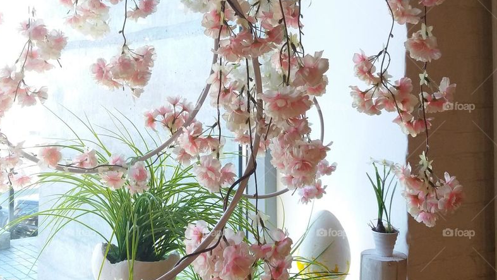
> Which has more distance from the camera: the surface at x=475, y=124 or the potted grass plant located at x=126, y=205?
the surface at x=475, y=124
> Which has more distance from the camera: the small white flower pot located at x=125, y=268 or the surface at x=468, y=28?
the surface at x=468, y=28
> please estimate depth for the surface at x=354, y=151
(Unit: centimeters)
334.4cm
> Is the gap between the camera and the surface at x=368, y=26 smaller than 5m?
yes
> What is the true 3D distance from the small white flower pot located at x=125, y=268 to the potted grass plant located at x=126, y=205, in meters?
0.177m
